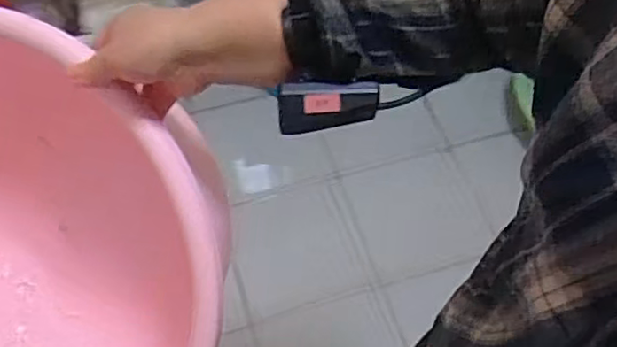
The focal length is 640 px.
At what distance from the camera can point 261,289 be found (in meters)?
1.48

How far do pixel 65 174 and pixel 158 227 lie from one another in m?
0.14

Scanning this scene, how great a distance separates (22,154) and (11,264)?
143 mm

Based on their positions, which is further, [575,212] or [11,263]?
[11,263]

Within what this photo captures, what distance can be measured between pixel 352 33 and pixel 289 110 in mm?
68

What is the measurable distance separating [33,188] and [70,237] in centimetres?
7.8

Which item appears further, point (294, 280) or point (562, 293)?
point (294, 280)

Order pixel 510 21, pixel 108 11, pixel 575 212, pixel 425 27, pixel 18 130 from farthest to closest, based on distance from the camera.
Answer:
1. pixel 108 11
2. pixel 18 130
3. pixel 425 27
4. pixel 510 21
5. pixel 575 212

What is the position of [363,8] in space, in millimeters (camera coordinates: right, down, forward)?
(35, -107, 415)

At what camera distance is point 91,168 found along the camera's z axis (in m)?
0.80

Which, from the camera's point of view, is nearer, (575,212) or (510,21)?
(575,212)

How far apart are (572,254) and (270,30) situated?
10.13 inches

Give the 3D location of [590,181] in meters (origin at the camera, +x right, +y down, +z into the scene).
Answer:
(0.113, 0.003, 0.256)

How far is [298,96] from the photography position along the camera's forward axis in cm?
43.7

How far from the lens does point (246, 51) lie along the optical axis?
1.467 feet

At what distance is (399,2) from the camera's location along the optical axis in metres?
0.41

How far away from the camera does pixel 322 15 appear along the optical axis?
41.7cm

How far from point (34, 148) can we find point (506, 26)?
23.32 inches

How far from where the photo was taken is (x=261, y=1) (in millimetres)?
441

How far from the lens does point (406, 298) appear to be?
61.05 inches

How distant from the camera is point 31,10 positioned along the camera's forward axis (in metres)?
1.58

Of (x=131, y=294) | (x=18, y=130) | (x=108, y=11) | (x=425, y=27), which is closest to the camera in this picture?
(x=425, y=27)

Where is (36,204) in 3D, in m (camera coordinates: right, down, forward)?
(-0.336, 0.039, 0.790)
